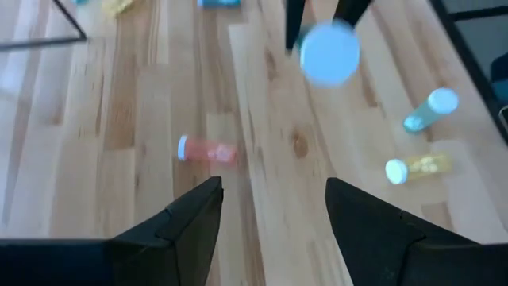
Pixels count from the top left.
(1) If objects were handed over in order from the top of the image to the bottom, which of the pink-red bottle at [196, 150] or the white cap at [443, 98] would be handed over last?
Solution: The pink-red bottle
(2) After a left-right flip of the image, is the pink-red bottle at [196, 150] to the left or right of the yellow bottle at [405, 170]?
Solution: Right
(3) If the robot visits the pink-red bottle at [196, 150] first and then the white cap at [443, 98], which way does it travel between them, left or right?
Solution: Right
(4) On a round trip from its current spot to the yellow bottle at [405, 170] and back, does the gripper's outbound leg head left in the camera view?
Solution: No
